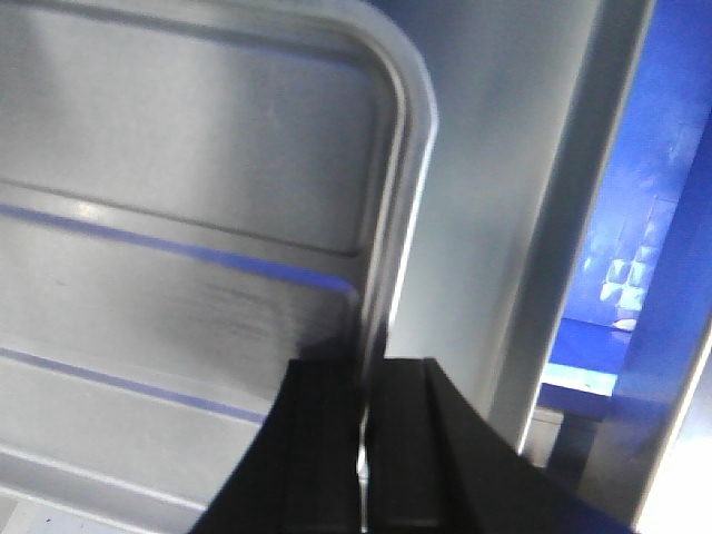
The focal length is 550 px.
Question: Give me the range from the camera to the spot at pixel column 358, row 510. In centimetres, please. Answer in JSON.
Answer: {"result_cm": 7.3}

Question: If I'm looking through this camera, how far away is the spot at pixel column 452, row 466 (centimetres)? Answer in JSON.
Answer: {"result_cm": 7.6}

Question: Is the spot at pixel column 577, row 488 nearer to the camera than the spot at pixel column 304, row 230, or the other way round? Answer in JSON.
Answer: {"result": "spot at pixel column 304, row 230"}

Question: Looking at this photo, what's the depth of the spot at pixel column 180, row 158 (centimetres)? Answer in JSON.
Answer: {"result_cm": 10.9}

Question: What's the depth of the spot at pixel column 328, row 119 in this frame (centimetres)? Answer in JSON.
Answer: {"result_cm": 10.0}

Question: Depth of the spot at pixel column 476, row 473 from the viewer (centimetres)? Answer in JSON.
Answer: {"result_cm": 7.2}

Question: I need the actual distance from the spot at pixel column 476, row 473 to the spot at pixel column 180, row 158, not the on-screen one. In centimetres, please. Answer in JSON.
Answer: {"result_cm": 7.8}

